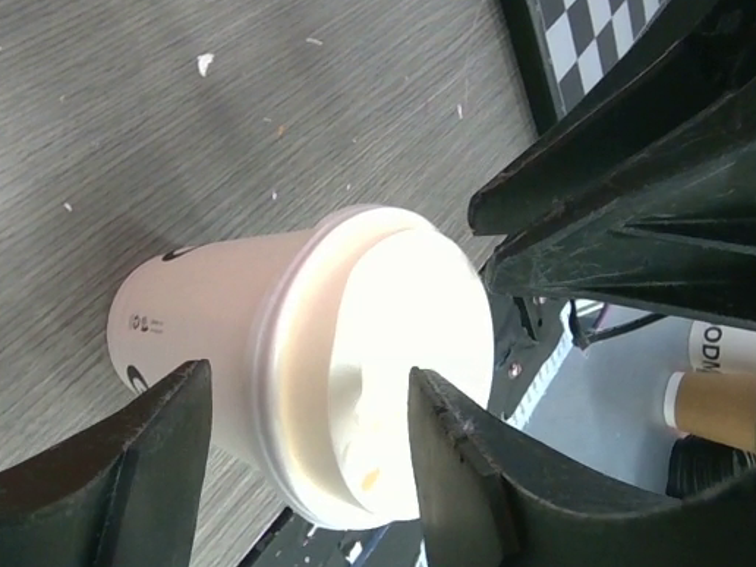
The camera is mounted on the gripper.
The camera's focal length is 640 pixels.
Euclidean distance, fingertips → the cup at pixel (342, 302), in millimetres? Answer: It measures 19mm.
